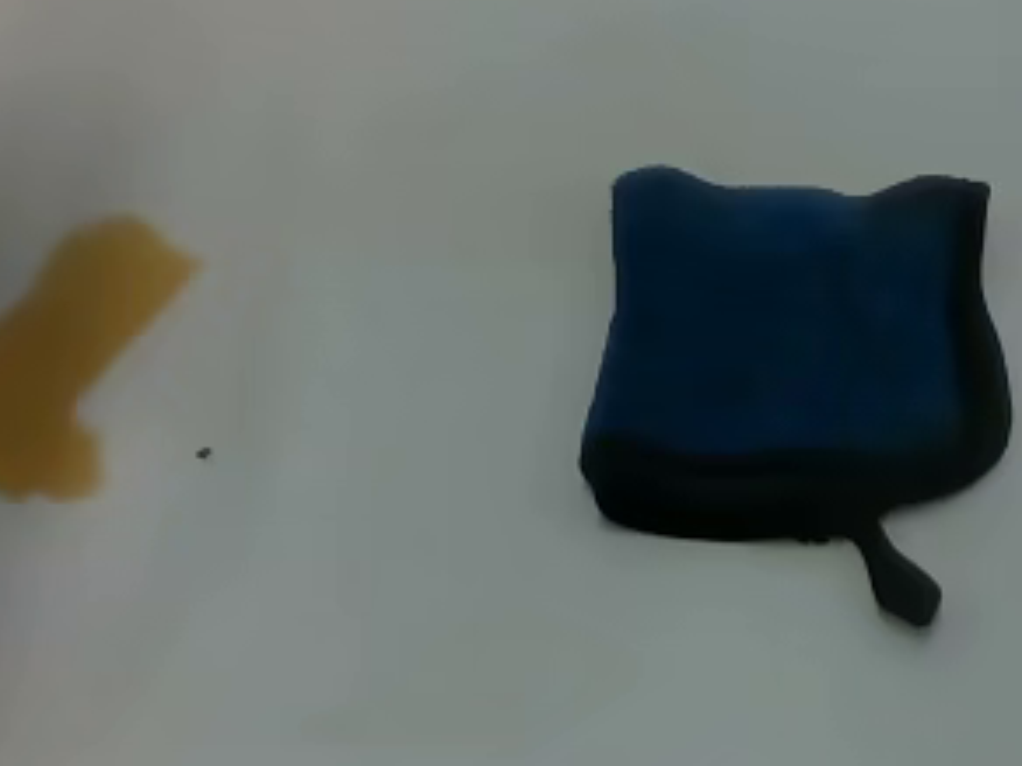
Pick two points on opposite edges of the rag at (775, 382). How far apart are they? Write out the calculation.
Actual span ≈ 11.3 cm
Opposite edges: (602, 360), (1008, 412)
Span in pixels = √((1008 - 602)² + (412 - 360)²) = 409 px
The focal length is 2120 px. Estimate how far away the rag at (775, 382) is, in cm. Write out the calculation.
Depth = focal length × actual span / span in pixels = 2120 × 11.3 / 409 = 58.6 cm
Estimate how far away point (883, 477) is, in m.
0.571
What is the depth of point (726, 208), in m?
0.625
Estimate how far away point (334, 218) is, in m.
0.643
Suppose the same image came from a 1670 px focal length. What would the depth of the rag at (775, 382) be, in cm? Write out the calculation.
Depth = focal length × actual span / span in pixels = 1670 × 11.3 / 409 = 46.1 cm
